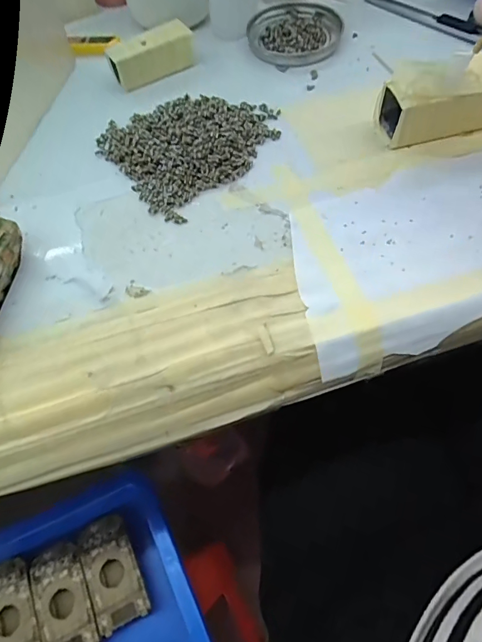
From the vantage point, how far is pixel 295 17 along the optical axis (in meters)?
0.377

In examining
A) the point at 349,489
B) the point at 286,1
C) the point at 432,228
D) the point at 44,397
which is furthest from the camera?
the point at 286,1

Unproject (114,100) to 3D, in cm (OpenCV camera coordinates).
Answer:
(-10.0, -17.6, 34.7)

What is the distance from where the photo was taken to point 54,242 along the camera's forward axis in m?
0.278

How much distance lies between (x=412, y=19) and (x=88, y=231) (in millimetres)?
332

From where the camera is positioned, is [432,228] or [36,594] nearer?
[432,228]

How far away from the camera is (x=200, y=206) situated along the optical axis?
28.5 centimetres

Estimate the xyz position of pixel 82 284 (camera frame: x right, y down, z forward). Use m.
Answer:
(-0.095, -0.022, 0.262)

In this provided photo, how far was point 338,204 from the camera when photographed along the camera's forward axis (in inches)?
11.03

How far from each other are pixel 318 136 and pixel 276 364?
185mm

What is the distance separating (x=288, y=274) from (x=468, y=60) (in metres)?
0.180

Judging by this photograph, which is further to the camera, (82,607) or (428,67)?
(82,607)

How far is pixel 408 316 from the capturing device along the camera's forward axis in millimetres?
236

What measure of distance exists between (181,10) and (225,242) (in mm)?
249

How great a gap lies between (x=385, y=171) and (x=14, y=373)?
25.5cm

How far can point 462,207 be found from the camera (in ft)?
0.892

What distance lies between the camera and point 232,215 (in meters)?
0.279

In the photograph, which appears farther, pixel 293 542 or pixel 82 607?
pixel 82 607

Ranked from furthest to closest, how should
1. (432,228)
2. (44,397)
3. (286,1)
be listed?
(286,1) → (432,228) → (44,397)

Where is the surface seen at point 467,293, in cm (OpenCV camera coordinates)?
(12.6, -1.5, 24.2)

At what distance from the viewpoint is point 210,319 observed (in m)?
0.235

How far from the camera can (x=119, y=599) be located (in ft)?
1.360

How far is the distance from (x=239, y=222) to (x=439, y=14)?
27.2 centimetres
